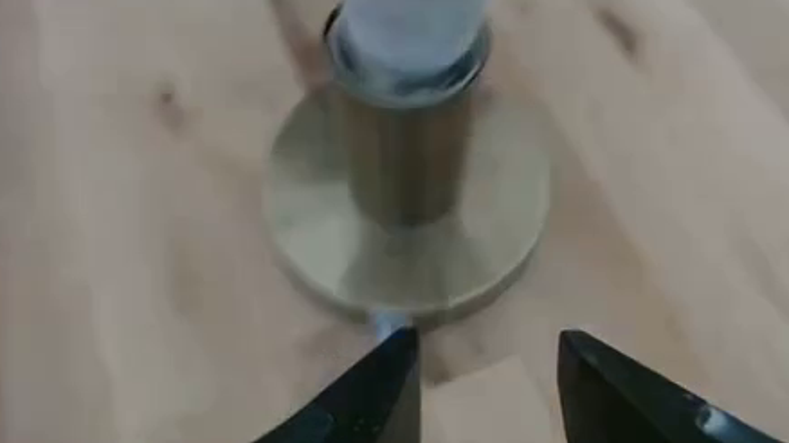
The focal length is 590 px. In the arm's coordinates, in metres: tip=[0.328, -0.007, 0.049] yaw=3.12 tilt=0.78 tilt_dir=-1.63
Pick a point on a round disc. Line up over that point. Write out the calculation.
Round disc: pixel (399, 269)
Where the gripper would land: (467, 393)
Offset right in the image ~ -0.020 m
Offset up in the image ~ 0.038 m
Image right, in the arm's axes = (cos(yaw), sin(yaw)) = (cos(3.12), sin(3.12)) = (-1.000, 0.022)
Image up, in the arm's axes = (-sin(yaw), cos(yaw)) = (-0.022, -1.000)
Move = offset right * image right + offset up * image up = -0.020 * (-1.000, 0.022) + 0.038 * (-0.022, -1.000) = (0.019, -0.038) m
Target = tip + move = (0.328, -0.007) + (0.019, -0.038) = (0.347, -0.045) m
Distance to move = sqrt(0.019**2 + (-0.038)**2) = 0.042 m
Already lined up (within 0.02 m)? 0.042 >= 0.02, so no
